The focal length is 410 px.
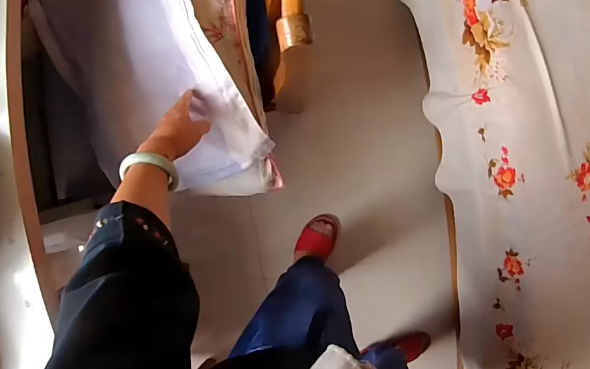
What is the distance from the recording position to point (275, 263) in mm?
1252

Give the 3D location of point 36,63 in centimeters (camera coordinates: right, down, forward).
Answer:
(-73.8, -32.3, 96.1)

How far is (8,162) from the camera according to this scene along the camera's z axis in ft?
1.60

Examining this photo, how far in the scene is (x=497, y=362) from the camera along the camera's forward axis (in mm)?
843

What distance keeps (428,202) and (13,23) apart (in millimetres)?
1158

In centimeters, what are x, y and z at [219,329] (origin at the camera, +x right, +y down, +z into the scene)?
(-24.0, 46.6, 124.6)

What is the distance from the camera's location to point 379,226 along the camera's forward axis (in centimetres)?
119.7

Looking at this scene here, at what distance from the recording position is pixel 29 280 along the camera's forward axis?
51.3cm

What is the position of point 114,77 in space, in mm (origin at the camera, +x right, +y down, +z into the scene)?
(-331, -189, 680)

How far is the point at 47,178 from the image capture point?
3.544 ft

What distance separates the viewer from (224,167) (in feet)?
2.30

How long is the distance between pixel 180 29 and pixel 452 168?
0.66 m

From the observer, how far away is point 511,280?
0.78 metres

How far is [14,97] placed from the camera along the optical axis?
0.50m
